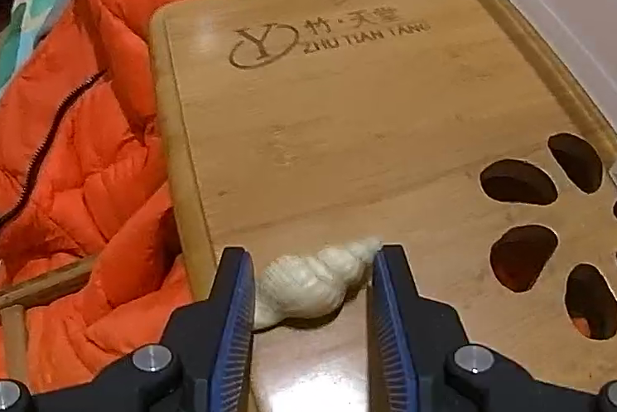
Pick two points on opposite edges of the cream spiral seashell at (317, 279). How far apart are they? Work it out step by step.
True size ≈ 1.7 cm
Edge pixels: (312, 254), (325, 317)
Apparent size = √((325 - 312)² + (317 - 254)²) = 64 px
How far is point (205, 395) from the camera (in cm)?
7.2
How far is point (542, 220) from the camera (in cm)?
15.0
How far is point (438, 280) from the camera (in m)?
0.137
